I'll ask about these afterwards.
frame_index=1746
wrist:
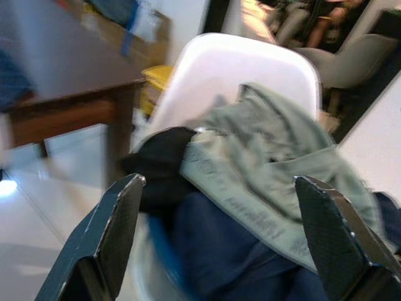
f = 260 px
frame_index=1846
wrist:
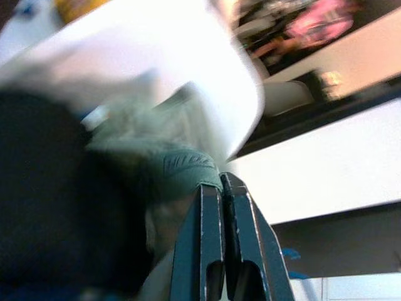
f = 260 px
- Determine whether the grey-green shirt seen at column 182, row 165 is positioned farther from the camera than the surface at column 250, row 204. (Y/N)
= Y
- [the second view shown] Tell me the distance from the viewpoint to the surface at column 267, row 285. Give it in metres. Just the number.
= 0.060
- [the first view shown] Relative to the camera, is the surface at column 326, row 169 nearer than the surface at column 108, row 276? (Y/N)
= N
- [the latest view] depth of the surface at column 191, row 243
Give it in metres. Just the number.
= 0.069
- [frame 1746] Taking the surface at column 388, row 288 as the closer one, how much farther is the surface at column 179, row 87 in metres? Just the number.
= 0.373
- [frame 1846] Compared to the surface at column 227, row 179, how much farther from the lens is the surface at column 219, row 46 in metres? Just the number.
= 0.222
